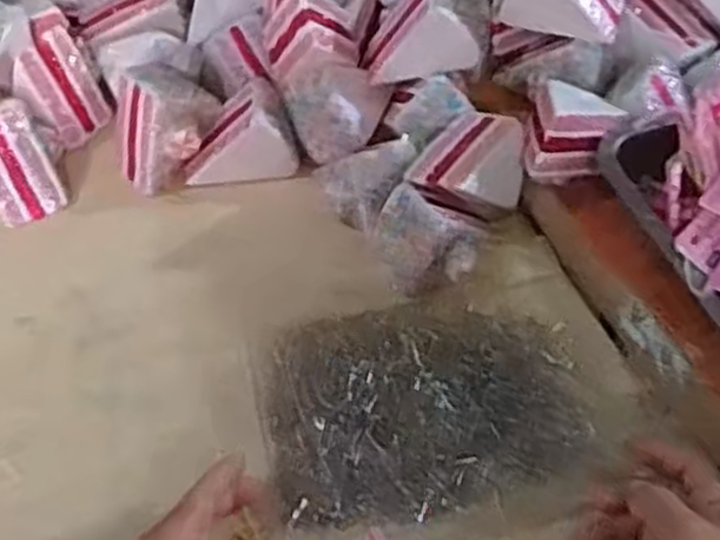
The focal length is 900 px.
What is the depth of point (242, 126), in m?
0.69
